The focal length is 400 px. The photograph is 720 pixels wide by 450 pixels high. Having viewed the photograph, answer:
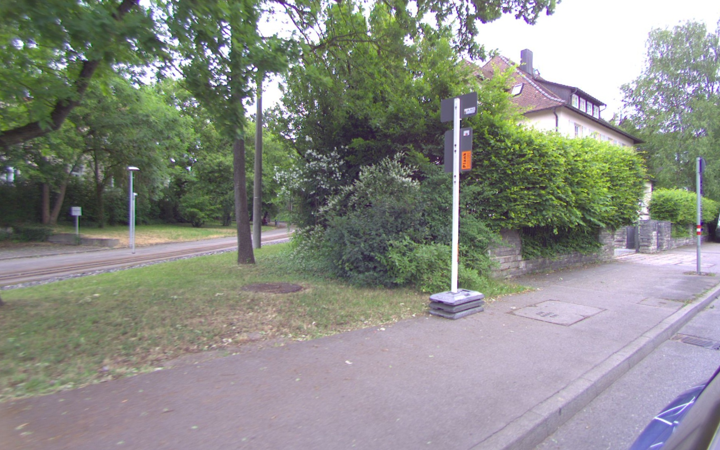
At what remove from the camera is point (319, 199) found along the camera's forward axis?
501 inches

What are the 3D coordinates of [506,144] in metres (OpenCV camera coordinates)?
(3.10, -1.64, 8.58)

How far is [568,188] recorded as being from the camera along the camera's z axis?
9561mm

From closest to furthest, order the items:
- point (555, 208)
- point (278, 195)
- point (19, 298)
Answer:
1. point (19, 298)
2. point (555, 208)
3. point (278, 195)

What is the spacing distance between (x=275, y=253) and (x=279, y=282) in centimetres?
461

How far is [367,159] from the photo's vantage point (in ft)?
35.9

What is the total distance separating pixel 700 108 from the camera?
28.4 metres

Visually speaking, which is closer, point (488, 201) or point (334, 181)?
point (488, 201)

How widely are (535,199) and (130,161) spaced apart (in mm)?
22104

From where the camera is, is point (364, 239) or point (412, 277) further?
point (364, 239)

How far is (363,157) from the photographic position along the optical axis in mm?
11458

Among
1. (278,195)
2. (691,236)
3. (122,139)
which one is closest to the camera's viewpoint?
(278,195)

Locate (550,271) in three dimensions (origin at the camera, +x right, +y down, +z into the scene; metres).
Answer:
(4.80, 1.12, 10.25)

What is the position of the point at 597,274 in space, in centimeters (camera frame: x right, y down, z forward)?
(574, 114, 988)

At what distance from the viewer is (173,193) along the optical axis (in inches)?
1490

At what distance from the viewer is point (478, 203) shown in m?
8.48

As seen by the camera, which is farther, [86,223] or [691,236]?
[86,223]

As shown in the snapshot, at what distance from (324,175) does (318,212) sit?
1676 millimetres

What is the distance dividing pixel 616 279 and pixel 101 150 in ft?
87.8

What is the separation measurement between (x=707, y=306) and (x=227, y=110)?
8330mm

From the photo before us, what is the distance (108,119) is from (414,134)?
18256 mm

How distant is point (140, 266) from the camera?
943 centimetres

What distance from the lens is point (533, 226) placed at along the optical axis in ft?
35.0
